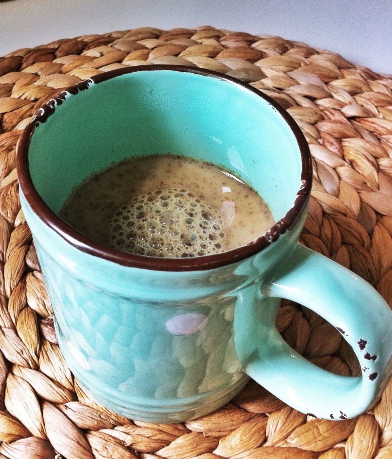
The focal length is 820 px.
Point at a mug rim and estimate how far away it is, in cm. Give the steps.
Location: (143, 259)
Opposite edges: (19, 172), (308, 199)
Apparent span = sqrt((308 - 19)^2 + (199 - 172)^2) = 290 px
Actual span: about 8.3 cm
Distance = focal length * actual span / apparent span = 820 * 8.3 / 290 = 23.5 cm
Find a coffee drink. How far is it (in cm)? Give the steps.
Location: (168, 207)
Opposite edges: (65, 203), (271, 213)
Apparent span = sqrt((271 - 65)^2 + (213 - 203)^2) = 206 px
Actual span: about 7.7 cm
Distance = focal length * actual span / apparent span = 820 * 7.7 / 206 = 30.7 cm
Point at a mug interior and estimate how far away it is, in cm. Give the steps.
Location: (165, 129)
Opposite edges: (27, 129), (303, 139)
Apparent span = sqrt((303 - 27)^2 + (139 - 129)^2) = 276 px
Actual span: about 9.9 cm
Distance = focal length * actual span / apparent span = 820 * 9.9 / 276 = 29.4 cm
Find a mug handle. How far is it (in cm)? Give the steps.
Location: (345, 317)
Opposite edges: (312, 250), (334, 418)
Apparent span = sqrt((334 - 312)^2 + (418 - 250)^2) = 169 px
Actual span: about 5.0 cm
Distance = focal length * actual span / apparent span = 820 * 5.0 / 169 = 24.3 cm
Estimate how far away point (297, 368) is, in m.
0.274
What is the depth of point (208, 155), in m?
0.320
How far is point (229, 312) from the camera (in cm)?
24.2
